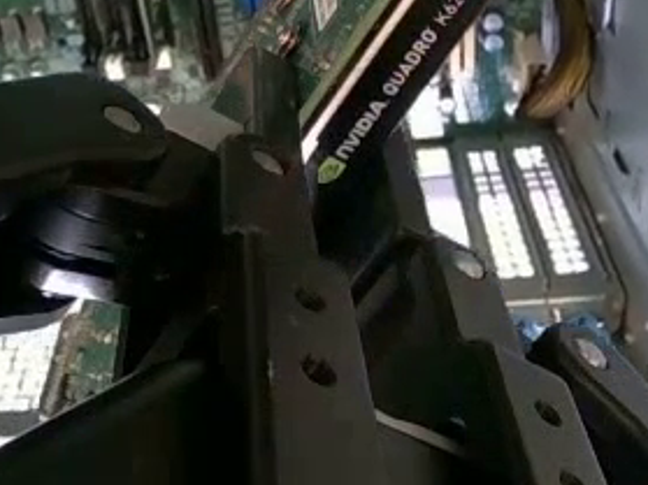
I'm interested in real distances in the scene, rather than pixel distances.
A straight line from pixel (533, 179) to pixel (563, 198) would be 1.6 cm long.
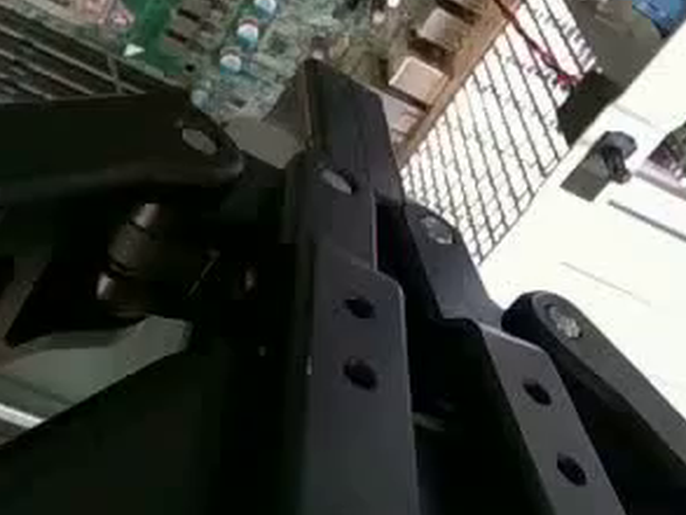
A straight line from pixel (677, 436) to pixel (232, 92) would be 29.1 cm long.
